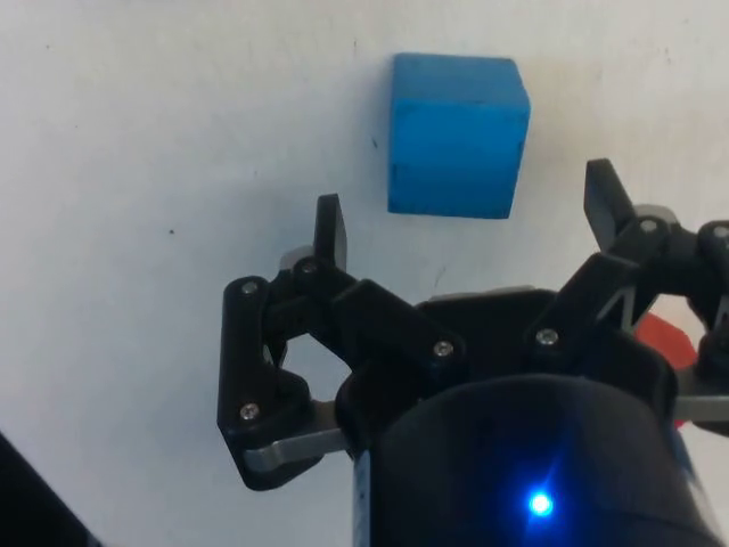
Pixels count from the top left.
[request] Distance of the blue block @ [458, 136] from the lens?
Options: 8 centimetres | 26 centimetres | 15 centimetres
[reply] 26 centimetres
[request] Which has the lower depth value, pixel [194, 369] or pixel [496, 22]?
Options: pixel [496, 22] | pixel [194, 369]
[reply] pixel [496, 22]
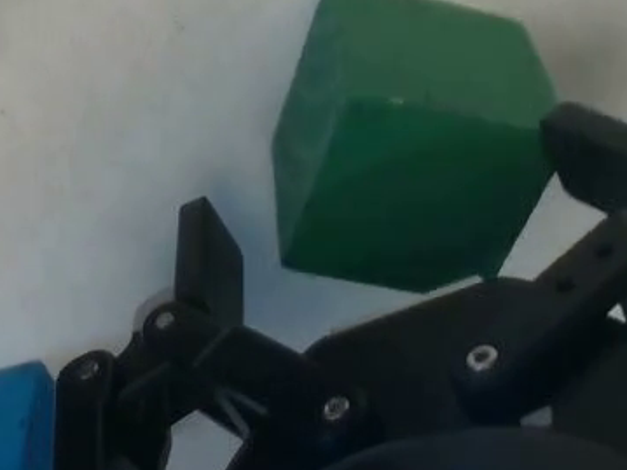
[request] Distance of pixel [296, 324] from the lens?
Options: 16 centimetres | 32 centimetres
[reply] 32 centimetres
